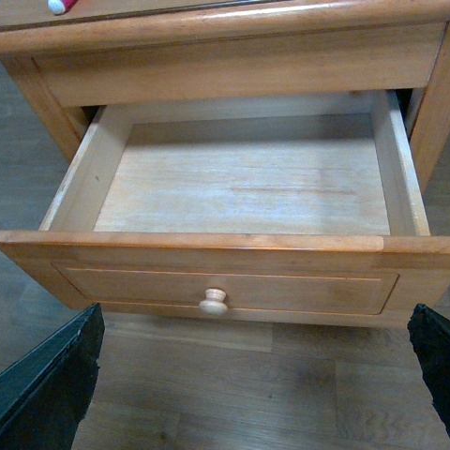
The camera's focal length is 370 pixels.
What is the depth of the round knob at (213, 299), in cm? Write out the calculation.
Physical span ≈ 2.2 cm
Endpoints: (212, 314), (215, 289)
Span in the image = sqrt((215 - 212)^2 + (314 - 289)^2) = 25 px
Depth = focal length * physical span / span in the image = 370 * 2.2 / 25 = 32.6 cm
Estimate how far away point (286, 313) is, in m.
0.364
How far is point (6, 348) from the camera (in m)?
0.724
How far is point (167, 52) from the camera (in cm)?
35.3
